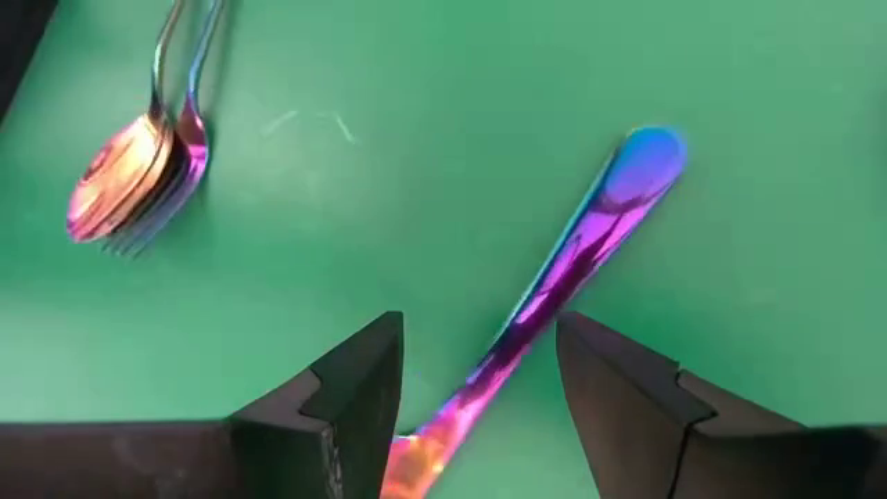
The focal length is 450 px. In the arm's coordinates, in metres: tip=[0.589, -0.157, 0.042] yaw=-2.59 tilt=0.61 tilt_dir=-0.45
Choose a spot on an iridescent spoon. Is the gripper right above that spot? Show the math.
Iridescent spoon: at (645, 165)
Going straight down, the gripper lands at: (512, 330)
Offset right in the picture: about 0.039 m
Offset up in the picture: about 0.046 m
Picture right, in the arm's axes = (cos(yaw), sin(yaw)) = (cos(-2.59), sin(-2.59)) = (-0.852, -0.524)
Picture up, in the arm's axes = (-sin(yaw), cos(yaw)) = (0.524, -0.852)
Move = offset right * picture right + offset up * picture up = 0.039 * (-0.852, -0.524) + 0.046 * (0.524, -0.852) = (-0.009, -0.060) m
Target = tip + move = (0.589, -0.157) + (-0.009, -0.060) = (0.580, -0.217) m
Length of the move = sqrt((-0.009)^2 + (-0.060)^2) = 0.061 m
Lined up (within 0.02 m)? 0.061 >= 0.02, so no
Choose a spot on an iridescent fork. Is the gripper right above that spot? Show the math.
Iridescent fork: at (130, 240)
Going straight down, the gripper lands at: (512, 330)
Offset right in the picture: about -0.158 m
Offset up in the picture: about 0.036 m
Picture right, in the arm's axes = (cos(yaw), sin(yaw)) = (cos(-2.59), sin(-2.59)) = (-0.852, -0.524)
Picture up, in the arm's axes = (-sin(yaw), cos(yaw)) = (0.524, -0.852)
Move = offset right * picture right + offset up * picture up = -0.158 * (-0.852, -0.524) + 0.036 * (0.524, -0.852) = (0.153, 0.052) m
Target = tip + move = (0.589, -0.157) + (0.153, 0.052) = (0.742, -0.105) m
Length of the move = sqrt(0.153^2 + 0.052^2) = 0.162 m
Lined up (within 0.02 m)? 0.162 >= 0.02, so no
